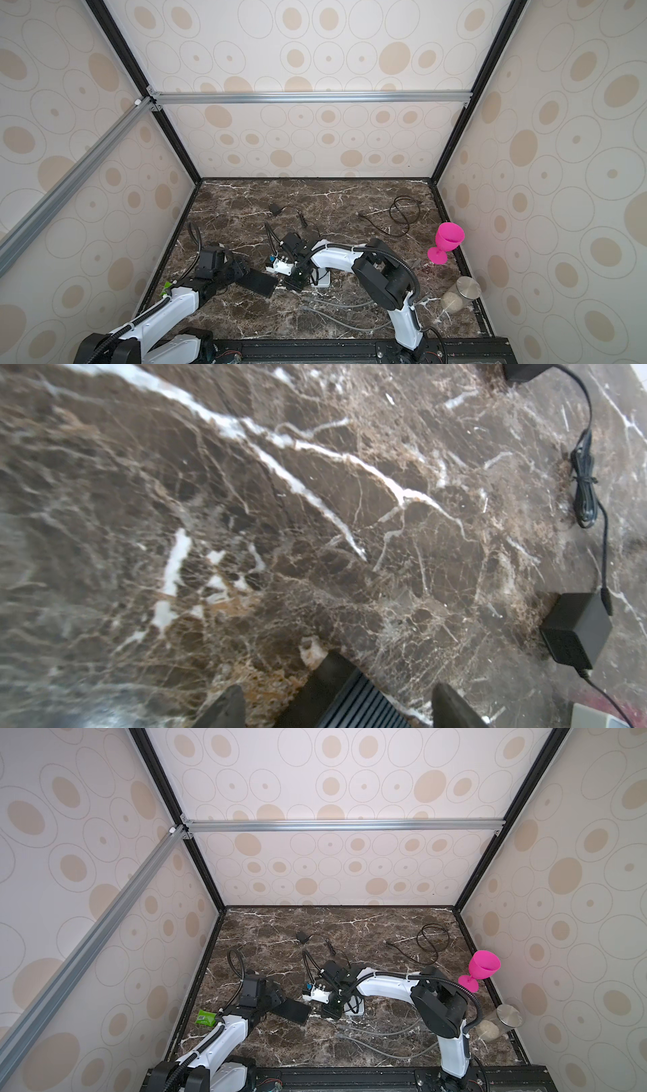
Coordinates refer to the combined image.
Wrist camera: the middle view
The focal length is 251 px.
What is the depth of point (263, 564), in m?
0.120
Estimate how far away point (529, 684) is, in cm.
20.0
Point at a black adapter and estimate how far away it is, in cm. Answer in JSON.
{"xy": [576, 630], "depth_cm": 18.9}
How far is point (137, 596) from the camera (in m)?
0.099
